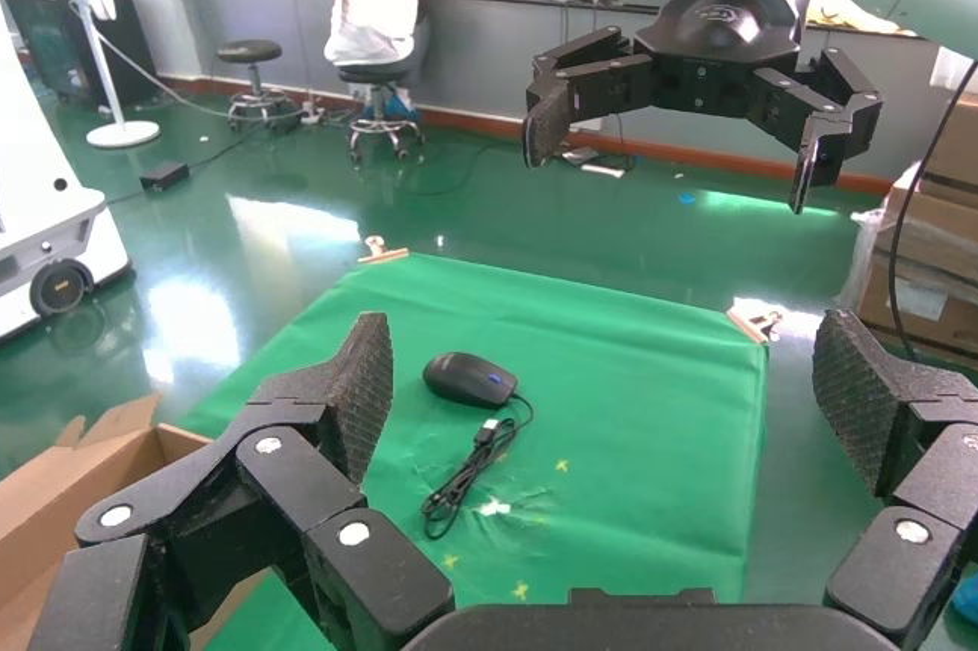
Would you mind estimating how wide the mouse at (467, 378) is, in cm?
5.6 cm.

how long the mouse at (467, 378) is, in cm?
10.8 cm.

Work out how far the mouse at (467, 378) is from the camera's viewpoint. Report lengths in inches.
29.3 in.

